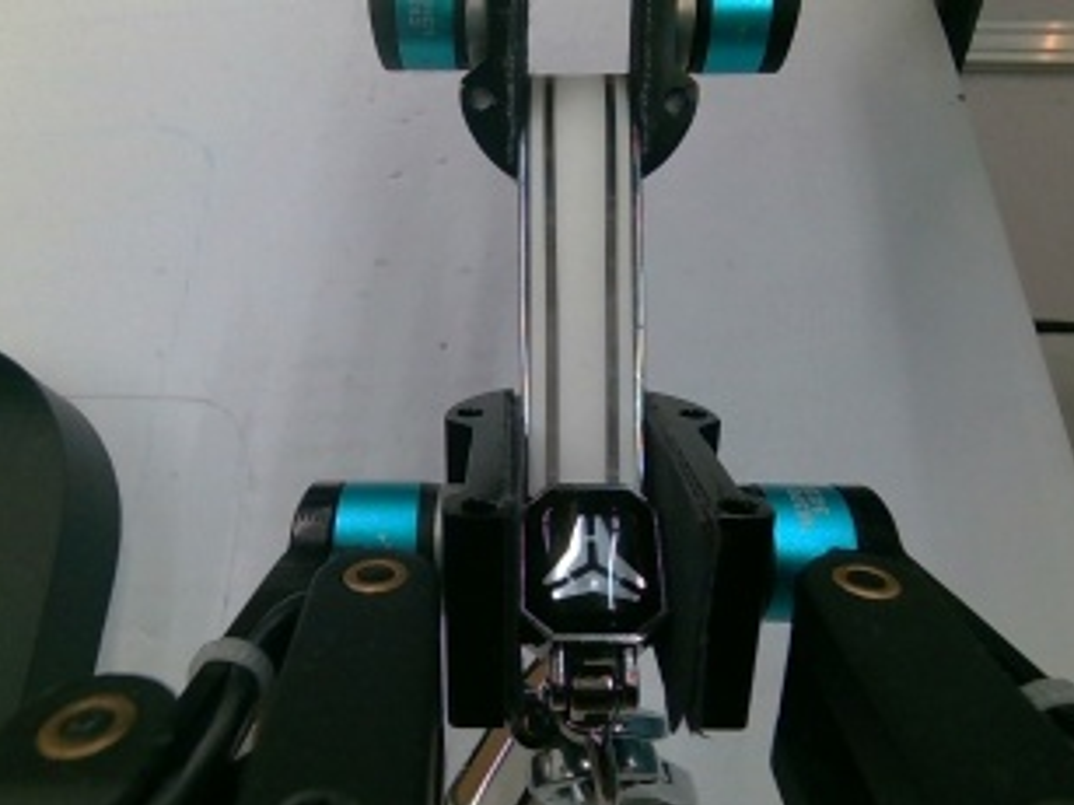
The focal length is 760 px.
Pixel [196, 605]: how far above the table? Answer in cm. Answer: 0.0
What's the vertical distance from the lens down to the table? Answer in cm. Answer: 23.3
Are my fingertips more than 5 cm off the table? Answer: yes
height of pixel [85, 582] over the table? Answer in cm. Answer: 1.5
